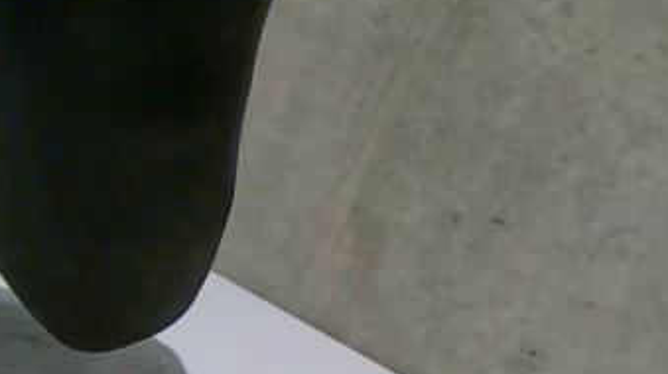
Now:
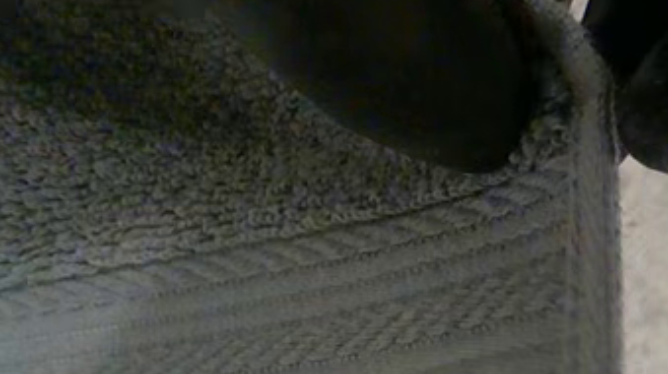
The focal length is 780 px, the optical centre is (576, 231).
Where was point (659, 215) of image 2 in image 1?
[615, 33]
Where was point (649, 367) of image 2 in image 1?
[650, 188]
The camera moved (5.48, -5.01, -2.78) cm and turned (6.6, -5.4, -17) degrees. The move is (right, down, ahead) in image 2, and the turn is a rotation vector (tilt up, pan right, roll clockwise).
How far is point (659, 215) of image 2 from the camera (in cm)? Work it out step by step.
In image 1: (615, 33)
Lens distortion: small
Without the rotation = (615, 33) rotated by (-6.6, 5.4, 17) degrees = (729, 154)
Parallax in x = 729 - 659 = 70 px
Pixels from centre = 729 - 576 = 153 px
Depth = (focal length × move right - pixels from centre × move ahead) / parallax = (780 × 5.48 - 153 × (-2.78)) / 70 = (4274.4 - (-425.34)) / 70 = 4699.74 / 70 = 67.1 cm
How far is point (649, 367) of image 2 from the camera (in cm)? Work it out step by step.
In image 1: (650, 188)
Lens distortion: small
Without the rotation = (650, 188) rotated by (-6.6, 5.4, 17) degrees = (720, 312)
Parallax in x = 720 - 649 = 71 px
Pixels from centre = 720 - 576 = 144 px
Depth = (focal length × move right - pixels from centre × move ahead) / parallax = (780 × 5.48 - 144 × (-2.78)) / 71 = (4274.4 - (-400.32)) / 71 = 4674.72 / 71 = 65.8 cm
